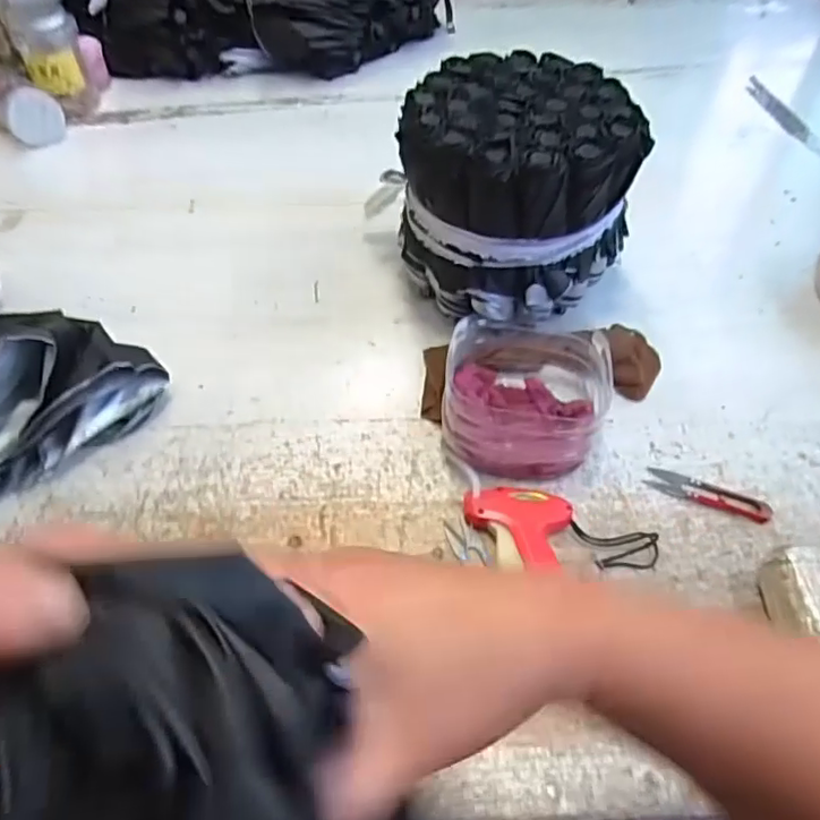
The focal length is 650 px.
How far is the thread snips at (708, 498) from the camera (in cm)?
63.9
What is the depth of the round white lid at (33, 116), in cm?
106.5
